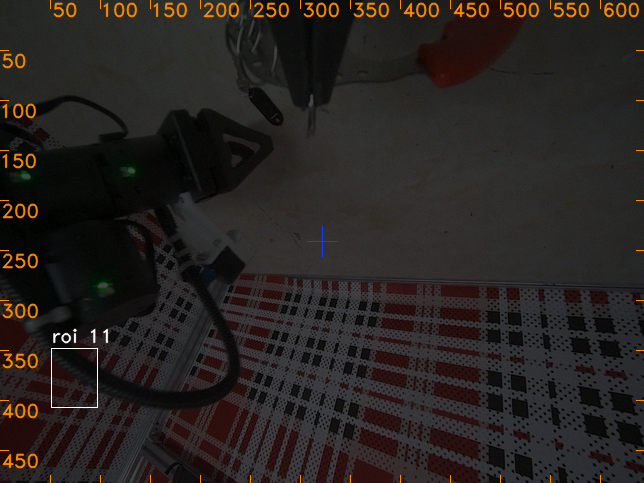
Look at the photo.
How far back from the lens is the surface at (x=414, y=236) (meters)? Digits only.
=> 0.435
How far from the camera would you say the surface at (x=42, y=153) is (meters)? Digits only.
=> 0.176
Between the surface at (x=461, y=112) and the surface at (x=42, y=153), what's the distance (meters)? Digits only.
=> 0.340
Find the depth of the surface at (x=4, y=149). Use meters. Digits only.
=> 0.167
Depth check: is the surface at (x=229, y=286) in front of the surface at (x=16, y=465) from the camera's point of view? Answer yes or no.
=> no
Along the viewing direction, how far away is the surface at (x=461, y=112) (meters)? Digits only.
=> 0.267
